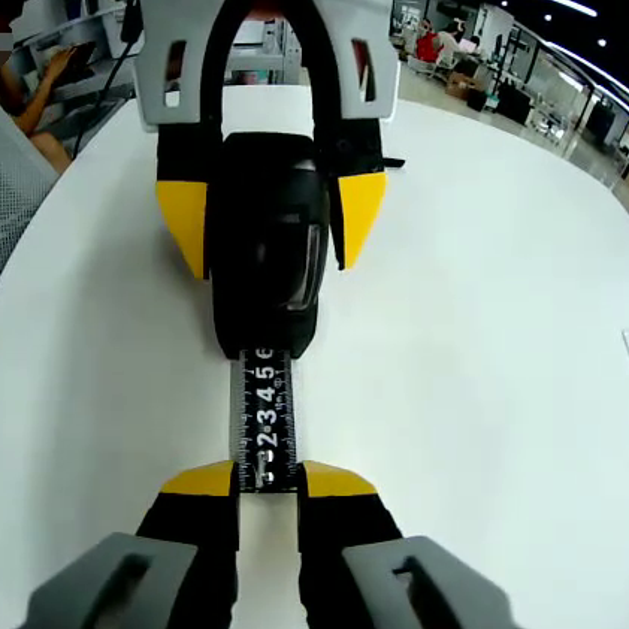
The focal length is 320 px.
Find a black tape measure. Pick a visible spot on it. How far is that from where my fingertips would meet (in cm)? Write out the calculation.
Where the fingertips would meet: pixel (280, 460), depth: about 12.5 cm
Black tape measure: pixel (268, 428), depth: about 12.3 cm
Ahead = object depth - fingertip depth = 12.3 - 12.5 = -0.2 cm
Right of the fingertips: about -0.5 cm
Down from the fingertips: about -1.6 cm
Distance = sqrt(ahead^2 + right^2 + down^2) = sqrt((-0.2)^2 + (-0.5)^2 + (-1.6)^2) = 1.7 cm
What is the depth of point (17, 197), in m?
0.22
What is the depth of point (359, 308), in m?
0.17
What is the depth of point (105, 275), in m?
0.18
